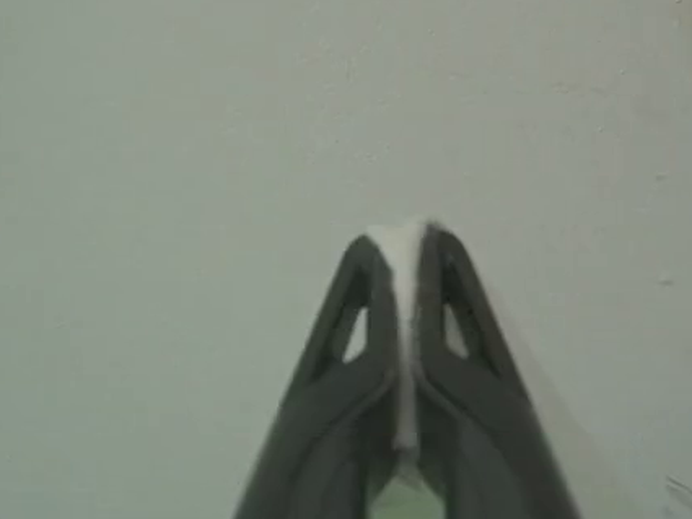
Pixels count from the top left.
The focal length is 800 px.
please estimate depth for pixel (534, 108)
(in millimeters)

254 mm.

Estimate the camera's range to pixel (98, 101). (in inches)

9.9 in.

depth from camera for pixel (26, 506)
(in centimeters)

25.2 cm.

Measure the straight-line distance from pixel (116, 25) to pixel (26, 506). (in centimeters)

14.4 cm.

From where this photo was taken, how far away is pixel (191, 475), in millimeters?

251 mm.

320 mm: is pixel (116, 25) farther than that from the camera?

Nope.

